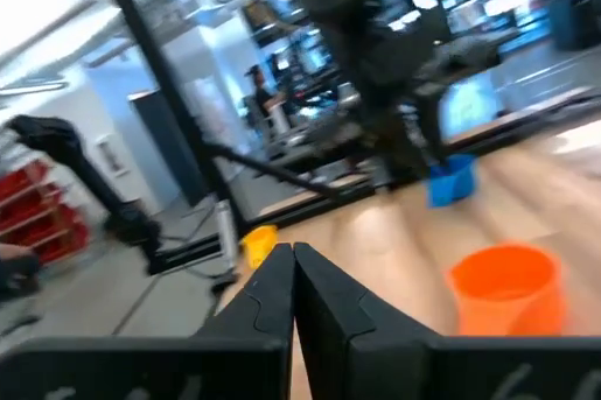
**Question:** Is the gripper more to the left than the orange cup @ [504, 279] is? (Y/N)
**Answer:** Y

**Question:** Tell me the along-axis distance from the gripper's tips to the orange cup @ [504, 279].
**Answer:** roughly 0.219 metres

